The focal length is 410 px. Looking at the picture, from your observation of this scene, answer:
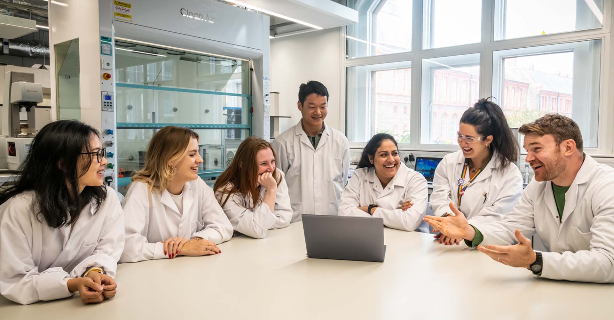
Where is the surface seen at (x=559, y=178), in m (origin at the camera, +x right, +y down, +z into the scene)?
(1.09, 0.08, 1.76)

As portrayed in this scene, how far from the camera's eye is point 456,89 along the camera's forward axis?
16.3 ft

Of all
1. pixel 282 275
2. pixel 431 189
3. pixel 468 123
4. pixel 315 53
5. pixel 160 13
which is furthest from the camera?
pixel 315 53

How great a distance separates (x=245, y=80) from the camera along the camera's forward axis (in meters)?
3.66

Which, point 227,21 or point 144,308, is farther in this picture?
point 227,21

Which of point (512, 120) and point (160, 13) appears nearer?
point (160, 13)

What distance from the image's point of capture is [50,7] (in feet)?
9.68

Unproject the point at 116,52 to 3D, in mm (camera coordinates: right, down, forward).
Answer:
(-1362, -771, 2902)

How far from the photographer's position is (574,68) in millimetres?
4148

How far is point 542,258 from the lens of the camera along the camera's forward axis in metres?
1.51

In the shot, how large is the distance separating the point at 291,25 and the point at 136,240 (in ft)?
16.0

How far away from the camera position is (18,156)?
11.3 ft

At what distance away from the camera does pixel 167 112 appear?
3.24 metres

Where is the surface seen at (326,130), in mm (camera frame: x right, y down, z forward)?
(152, -231, 3123)

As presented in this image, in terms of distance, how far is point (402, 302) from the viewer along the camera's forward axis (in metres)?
1.35

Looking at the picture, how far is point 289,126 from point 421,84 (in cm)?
215

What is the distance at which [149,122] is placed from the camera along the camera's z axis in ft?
10.1

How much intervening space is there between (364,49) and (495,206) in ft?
12.8

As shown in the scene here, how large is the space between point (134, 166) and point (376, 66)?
147 inches

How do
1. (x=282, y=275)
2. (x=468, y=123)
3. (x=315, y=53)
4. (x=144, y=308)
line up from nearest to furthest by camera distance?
(x=144, y=308) → (x=282, y=275) → (x=468, y=123) → (x=315, y=53)

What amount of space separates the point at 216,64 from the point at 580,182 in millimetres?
2822

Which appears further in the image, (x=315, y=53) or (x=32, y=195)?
(x=315, y=53)

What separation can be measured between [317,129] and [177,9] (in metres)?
1.32
